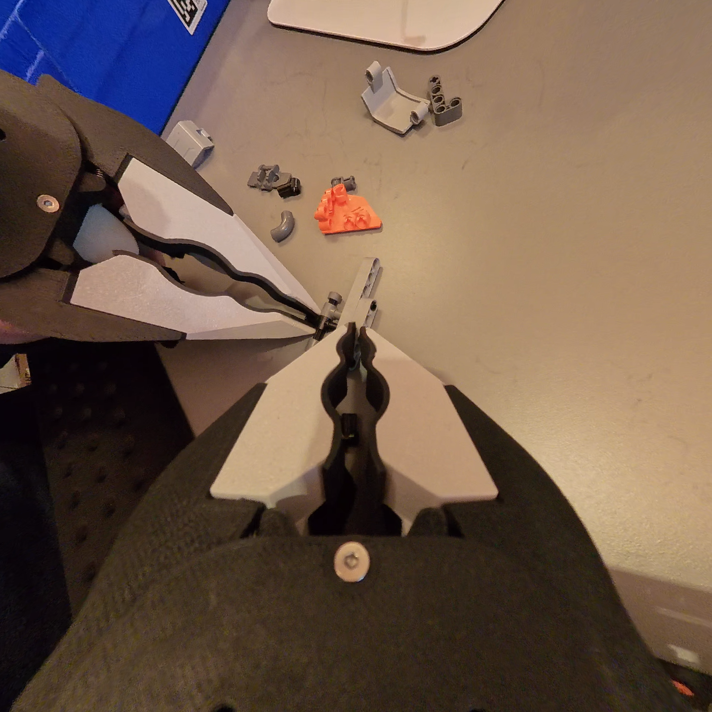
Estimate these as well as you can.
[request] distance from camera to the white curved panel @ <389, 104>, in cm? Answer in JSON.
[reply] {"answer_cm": 19.6}
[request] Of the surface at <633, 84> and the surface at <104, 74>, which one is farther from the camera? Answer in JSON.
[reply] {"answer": "surface at <104, 74>"}
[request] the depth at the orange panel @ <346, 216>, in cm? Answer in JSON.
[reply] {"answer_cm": 18.1}
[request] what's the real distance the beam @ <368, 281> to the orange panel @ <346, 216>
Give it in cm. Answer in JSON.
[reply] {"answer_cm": 4.8}
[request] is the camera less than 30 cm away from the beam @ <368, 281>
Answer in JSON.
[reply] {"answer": true}
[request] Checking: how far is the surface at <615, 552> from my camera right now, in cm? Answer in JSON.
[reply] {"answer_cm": 10.5}
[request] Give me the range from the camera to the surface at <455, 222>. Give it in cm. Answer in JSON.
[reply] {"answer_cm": 16.0}
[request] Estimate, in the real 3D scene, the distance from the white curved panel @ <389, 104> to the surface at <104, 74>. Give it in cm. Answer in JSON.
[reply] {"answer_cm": 24.4}
